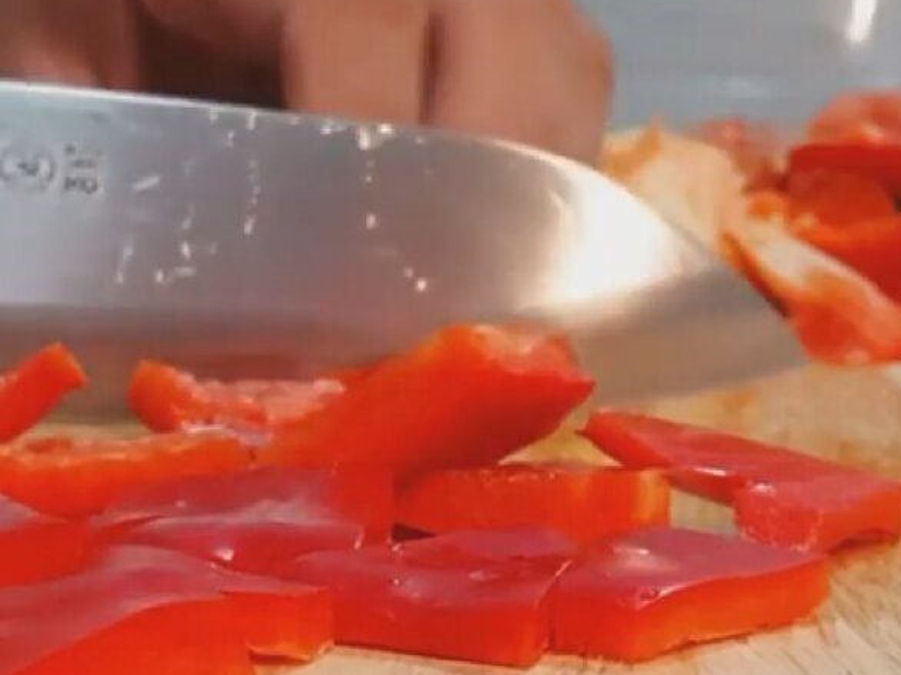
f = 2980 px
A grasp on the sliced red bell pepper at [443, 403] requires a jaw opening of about 17 mm.
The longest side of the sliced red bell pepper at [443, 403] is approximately 45 mm.
